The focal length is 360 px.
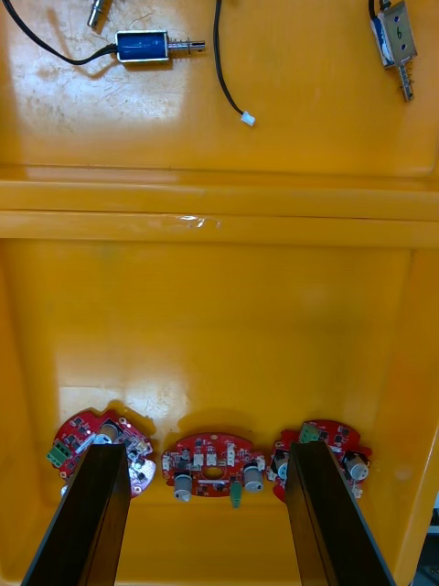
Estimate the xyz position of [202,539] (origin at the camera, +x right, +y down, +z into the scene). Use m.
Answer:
(-0.007, 0.229, 0.319)

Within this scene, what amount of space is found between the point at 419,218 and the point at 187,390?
8.26 inches

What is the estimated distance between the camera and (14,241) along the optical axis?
255 mm

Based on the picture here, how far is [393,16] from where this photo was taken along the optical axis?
0.657 feet

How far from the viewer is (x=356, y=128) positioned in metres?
0.23

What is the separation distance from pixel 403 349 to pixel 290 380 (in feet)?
0.30

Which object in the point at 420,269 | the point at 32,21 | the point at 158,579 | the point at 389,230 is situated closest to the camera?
the point at 389,230

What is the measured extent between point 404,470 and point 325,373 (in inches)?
3.61

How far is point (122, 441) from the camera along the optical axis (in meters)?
0.30

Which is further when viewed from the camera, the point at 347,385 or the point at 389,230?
the point at 347,385

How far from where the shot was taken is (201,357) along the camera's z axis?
28.8cm

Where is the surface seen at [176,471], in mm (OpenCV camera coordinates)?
(-30, 165, 315)

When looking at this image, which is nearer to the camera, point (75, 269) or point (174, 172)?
point (174, 172)

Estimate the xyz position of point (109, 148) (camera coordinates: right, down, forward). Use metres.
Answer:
(-0.067, -0.089, 0.237)

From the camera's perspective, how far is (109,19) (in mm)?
213

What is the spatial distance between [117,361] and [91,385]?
3.2cm

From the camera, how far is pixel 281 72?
0.22 meters

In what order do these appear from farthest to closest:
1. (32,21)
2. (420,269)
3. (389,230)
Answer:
1. (420,269)
2. (32,21)
3. (389,230)

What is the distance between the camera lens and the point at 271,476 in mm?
310

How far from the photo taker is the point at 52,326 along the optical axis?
0.28m

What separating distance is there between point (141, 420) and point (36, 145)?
228mm

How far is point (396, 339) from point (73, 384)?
26.3 cm

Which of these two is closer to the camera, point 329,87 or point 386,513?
point 329,87
